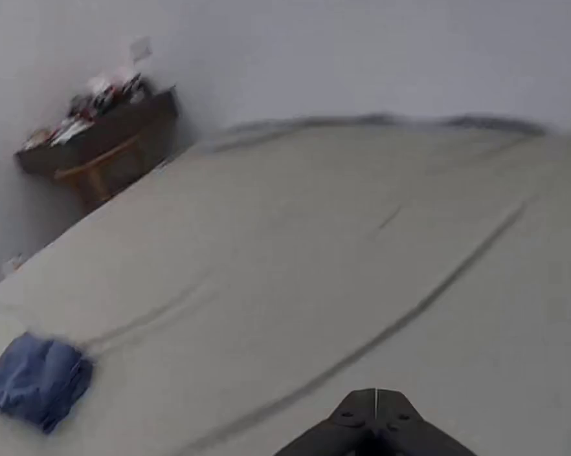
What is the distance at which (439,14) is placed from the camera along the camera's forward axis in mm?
984

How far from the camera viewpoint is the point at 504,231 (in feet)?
2.05

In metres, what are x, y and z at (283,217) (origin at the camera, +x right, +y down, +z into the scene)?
(-0.006, -0.026, 0.871)

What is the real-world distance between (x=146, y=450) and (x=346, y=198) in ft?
2.23

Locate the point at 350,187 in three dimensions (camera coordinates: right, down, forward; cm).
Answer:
(16.5, -10.6, 93.6)

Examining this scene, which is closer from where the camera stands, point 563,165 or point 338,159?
point 563,165

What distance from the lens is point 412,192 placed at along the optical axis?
847 mm

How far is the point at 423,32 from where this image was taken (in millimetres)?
1042

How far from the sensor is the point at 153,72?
172.5cm

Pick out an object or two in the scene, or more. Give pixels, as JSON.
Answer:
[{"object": "blue shirt", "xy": [37, 381]}]

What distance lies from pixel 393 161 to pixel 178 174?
781 millimetres

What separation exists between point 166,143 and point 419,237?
1.63 metres

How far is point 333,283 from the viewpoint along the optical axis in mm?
619

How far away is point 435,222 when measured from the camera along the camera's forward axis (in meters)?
0.71

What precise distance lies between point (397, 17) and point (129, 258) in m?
1.08

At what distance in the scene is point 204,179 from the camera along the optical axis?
1.23 metres

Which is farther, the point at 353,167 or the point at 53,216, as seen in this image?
the point at 53,216

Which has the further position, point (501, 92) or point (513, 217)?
point (501, 92)
